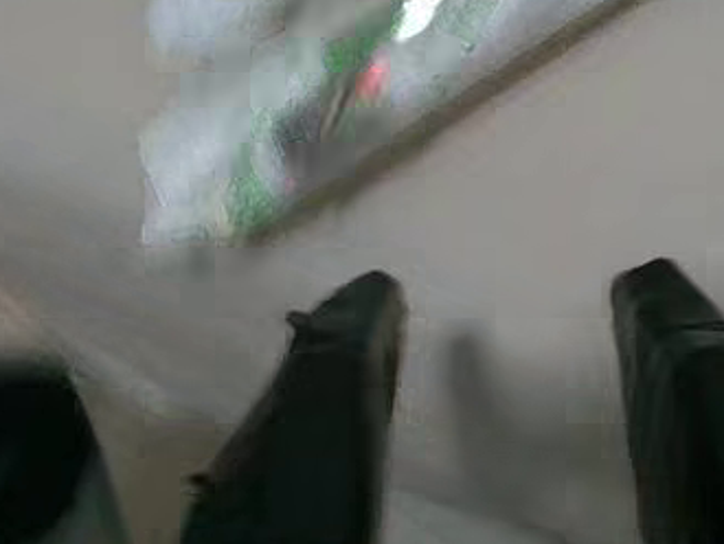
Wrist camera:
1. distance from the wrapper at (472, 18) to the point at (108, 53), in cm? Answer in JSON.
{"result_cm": 11}
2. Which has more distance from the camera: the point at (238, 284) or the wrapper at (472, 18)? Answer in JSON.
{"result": "point at (238, 284)"}
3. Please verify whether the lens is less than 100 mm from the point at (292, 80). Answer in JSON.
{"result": false}
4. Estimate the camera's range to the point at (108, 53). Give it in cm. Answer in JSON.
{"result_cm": 23}
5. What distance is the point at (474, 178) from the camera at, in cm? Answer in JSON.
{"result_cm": 17}
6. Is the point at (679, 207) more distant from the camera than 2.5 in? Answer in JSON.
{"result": true}
